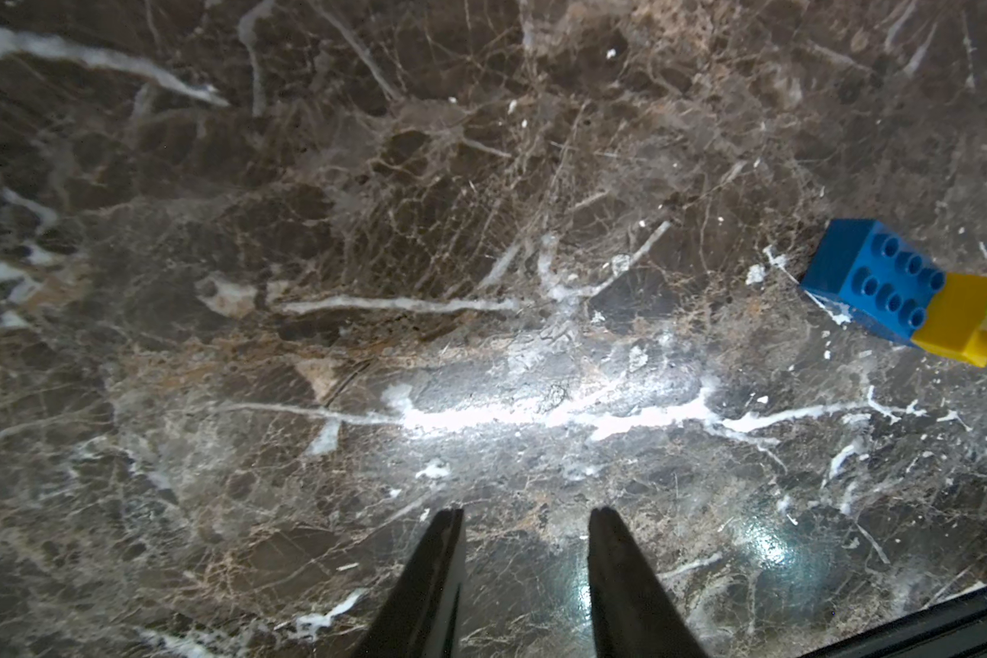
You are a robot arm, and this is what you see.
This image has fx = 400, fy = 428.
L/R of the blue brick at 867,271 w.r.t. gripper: right
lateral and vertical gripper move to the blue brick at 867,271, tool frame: right by 13.9 cm / up by 2.6 cm
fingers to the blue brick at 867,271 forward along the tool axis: 8.7 cm
